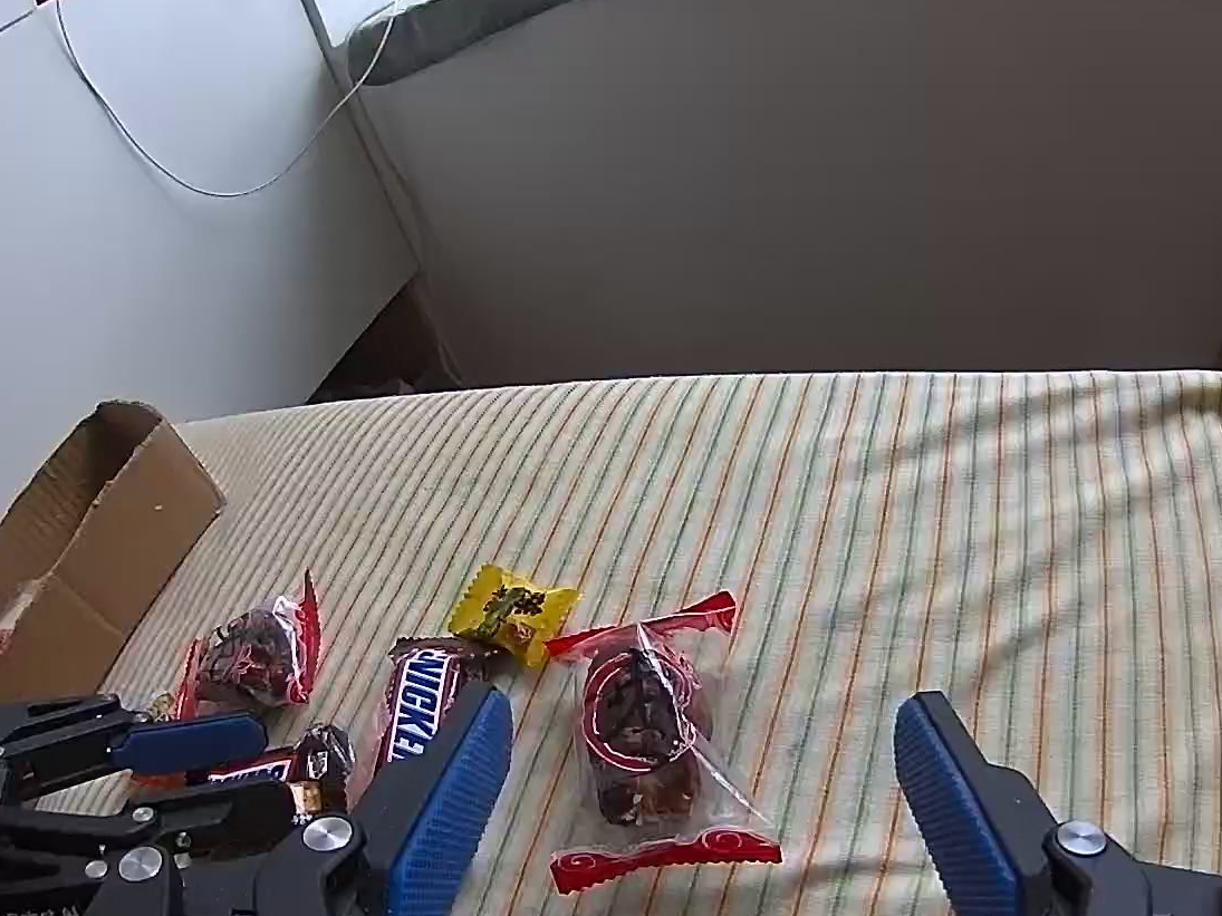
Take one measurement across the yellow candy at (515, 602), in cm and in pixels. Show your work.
Real span ≈ 2.5 cm
Edges: (494, 648), (527, 578)
Span in the image = √((527 - 494)² + (648 - 578)²) = 77 px
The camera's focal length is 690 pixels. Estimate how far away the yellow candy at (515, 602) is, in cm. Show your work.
Depth = focal length × real span / span in the image = 690 × 2.5 / 77 = 22.4 cm
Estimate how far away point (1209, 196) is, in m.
0.470
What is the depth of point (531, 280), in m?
0.761
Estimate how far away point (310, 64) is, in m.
0.543
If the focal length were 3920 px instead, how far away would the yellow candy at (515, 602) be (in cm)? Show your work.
Depth = focal length × real span / span in the image = 3920 × 2.5 / 77 = 127.3 cm
